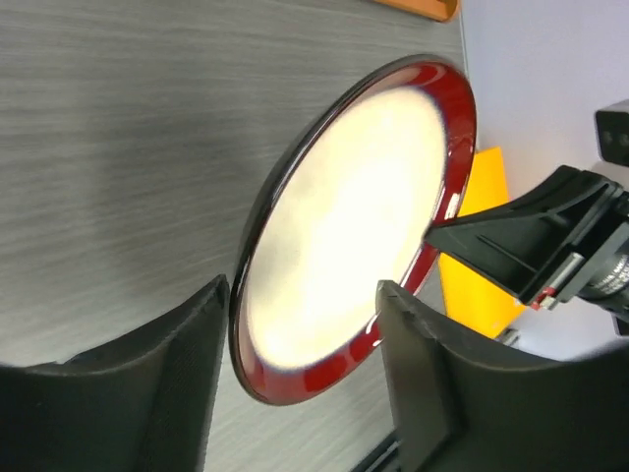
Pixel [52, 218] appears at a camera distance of 24 cm.
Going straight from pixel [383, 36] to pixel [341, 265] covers 36 cm.
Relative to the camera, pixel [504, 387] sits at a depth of 5 cm.
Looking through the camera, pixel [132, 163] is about 28 cm away.
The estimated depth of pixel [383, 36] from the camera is 47 cm.
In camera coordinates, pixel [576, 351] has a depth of 69 cm.
